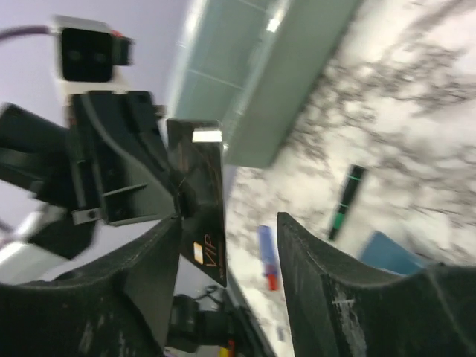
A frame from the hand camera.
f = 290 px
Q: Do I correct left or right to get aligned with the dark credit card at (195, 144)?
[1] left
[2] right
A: [1] left
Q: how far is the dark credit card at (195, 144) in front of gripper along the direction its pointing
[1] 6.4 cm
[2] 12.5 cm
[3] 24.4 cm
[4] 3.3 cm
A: [4] 3.3 cm
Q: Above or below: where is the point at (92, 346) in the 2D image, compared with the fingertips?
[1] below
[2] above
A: [1] below
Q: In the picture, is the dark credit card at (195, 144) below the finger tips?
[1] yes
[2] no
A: [2] no
